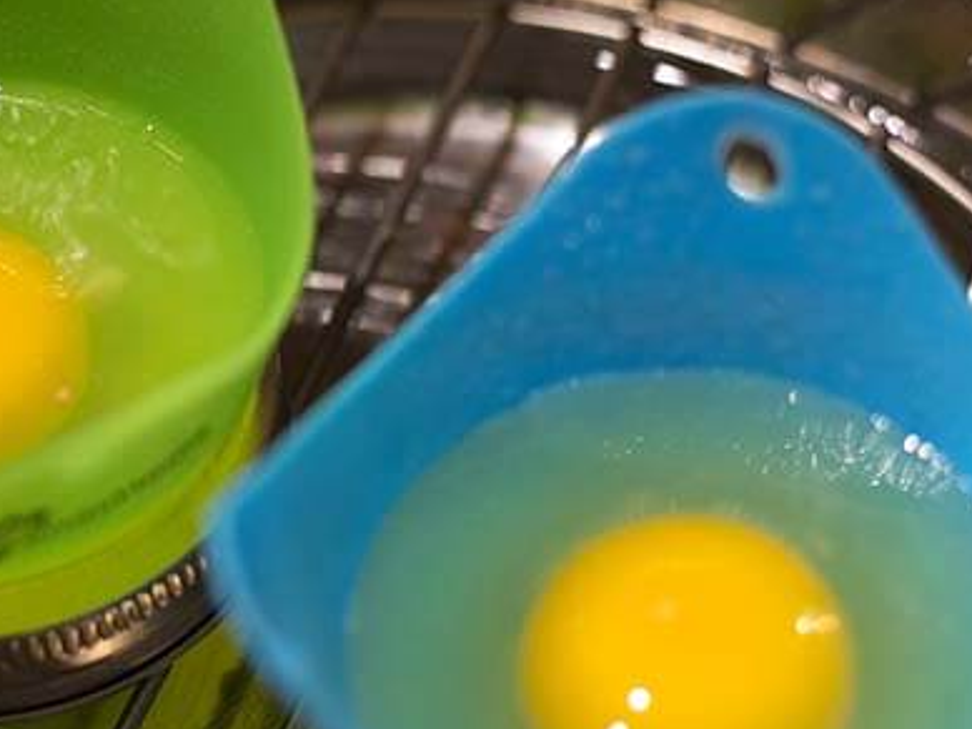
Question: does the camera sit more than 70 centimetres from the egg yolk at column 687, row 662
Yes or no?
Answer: no

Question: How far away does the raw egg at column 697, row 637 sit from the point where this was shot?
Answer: 35.7 centimetres

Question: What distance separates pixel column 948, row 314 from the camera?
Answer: 36.3 centimetres

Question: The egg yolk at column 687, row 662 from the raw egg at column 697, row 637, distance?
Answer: 0.4 centimetres

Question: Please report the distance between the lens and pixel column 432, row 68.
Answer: 47.6 centimetres

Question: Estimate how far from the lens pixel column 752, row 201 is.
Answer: 37.1 centimetres

